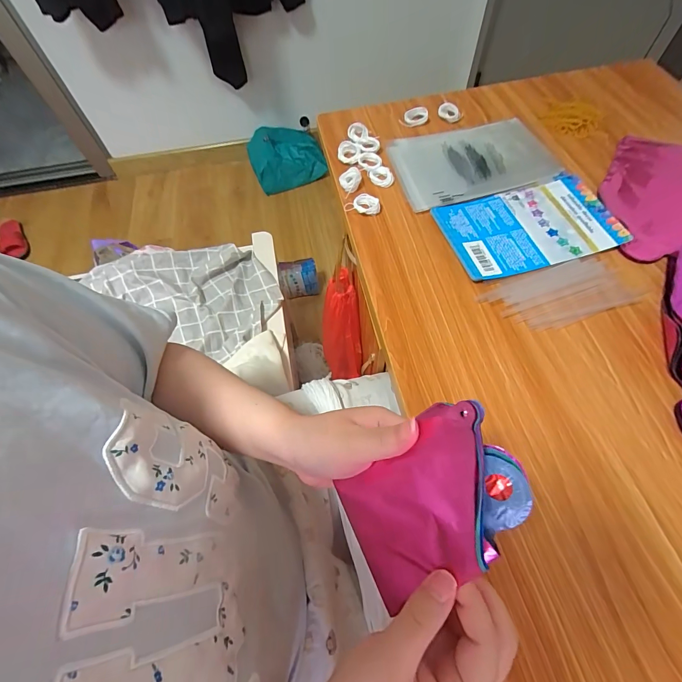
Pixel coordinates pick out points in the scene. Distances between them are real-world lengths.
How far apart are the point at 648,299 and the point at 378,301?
0.280 meters

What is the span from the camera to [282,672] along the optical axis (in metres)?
0.279

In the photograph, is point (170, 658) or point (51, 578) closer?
point (51, 578)

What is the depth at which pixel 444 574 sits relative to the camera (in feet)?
0.668

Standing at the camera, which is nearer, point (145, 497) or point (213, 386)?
point (145, 497)

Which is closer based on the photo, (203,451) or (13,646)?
(13,646)

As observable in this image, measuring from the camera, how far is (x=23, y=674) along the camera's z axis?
0.145m

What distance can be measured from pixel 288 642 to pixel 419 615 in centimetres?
18.3

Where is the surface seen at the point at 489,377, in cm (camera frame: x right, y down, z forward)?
(14.0, 3.5, 33.1)

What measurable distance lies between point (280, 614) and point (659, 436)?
0.365 m

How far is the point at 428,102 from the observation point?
0.536 metres

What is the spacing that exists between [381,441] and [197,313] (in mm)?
661

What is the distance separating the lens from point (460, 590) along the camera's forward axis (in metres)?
0.203

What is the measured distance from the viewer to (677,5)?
783 mm

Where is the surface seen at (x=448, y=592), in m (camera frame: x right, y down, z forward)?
(0.061, 0.143, 0.199)

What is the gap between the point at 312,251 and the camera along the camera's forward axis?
1.673 meters

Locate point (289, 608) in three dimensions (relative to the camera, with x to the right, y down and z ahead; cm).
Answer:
(-5.0, 25.9, 34.0)

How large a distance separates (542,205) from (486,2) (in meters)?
1.779

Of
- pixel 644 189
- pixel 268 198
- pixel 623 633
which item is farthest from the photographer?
pixel 268 198

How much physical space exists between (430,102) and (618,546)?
58.9cm

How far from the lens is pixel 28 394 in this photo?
19.0 centimetres

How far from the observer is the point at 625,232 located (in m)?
0.394

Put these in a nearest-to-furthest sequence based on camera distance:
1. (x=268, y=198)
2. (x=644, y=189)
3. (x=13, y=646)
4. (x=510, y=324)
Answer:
(x=13, y=646) < (x=510, y=324) < (x=644, y=189) < (x=268, y=198)
